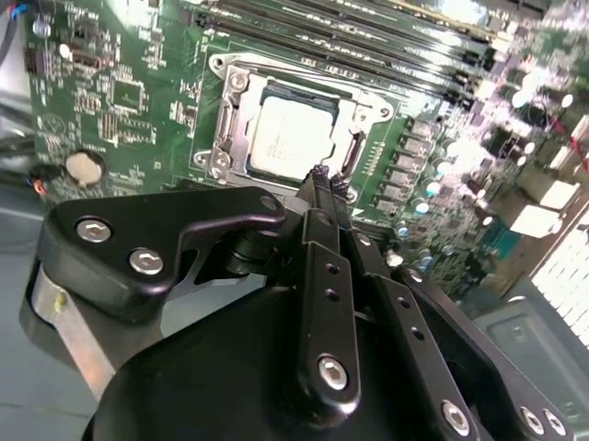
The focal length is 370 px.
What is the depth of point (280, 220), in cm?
10.9
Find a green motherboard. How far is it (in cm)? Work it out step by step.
Position in the image: (428, 100)
Endpoints: (36, 145), (542, 145)
Apparent size = 542 - 36 = 506 px
Real size ~ 29.9 cm
Depth = focal length * real size / apparent size = 370 * 29.9 / 506 = 21.9 cm
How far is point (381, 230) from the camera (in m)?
0.245
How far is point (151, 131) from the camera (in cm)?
20.9
